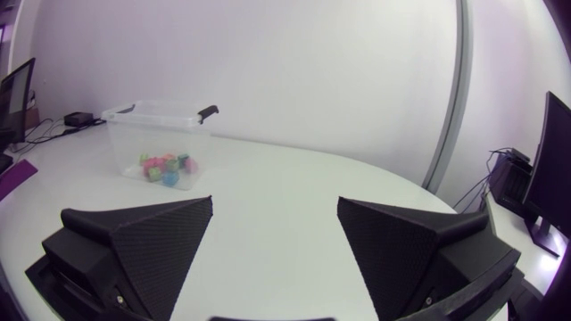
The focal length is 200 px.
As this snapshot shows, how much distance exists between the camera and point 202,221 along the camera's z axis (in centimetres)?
8.9

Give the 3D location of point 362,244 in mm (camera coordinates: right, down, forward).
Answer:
(37, 41, 75)

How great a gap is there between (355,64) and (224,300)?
768 mm

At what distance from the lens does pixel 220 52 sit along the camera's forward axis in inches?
26.46

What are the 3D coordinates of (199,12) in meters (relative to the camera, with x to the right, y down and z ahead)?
(-0.300, -0.532, 0.606)

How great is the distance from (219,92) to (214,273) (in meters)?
0.643

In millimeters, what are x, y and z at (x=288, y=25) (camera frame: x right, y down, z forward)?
(39, -441, 619)

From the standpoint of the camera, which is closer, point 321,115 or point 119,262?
point 119,262

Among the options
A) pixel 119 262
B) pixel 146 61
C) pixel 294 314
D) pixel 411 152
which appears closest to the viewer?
pixel 119 262

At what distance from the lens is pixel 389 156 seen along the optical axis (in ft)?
2.588

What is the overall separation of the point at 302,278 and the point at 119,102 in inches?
41.87

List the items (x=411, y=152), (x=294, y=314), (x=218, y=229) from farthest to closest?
1. (x=411, y=152)
2. (x=218, y=229)
3. (x=294, y=314)

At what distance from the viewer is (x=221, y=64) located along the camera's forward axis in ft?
2.269

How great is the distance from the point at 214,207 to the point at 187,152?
12.9 cm

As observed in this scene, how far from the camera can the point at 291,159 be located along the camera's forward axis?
0.688m

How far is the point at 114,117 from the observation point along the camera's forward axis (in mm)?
350

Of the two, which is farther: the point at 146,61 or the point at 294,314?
the point at 146,61

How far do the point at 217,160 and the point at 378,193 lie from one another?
0.494 meters

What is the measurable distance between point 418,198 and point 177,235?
26.47 inches

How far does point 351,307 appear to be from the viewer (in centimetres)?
21.4

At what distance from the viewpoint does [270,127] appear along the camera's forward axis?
78.0 centimetres

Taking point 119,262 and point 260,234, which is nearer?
point 119,262

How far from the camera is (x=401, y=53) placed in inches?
24.17
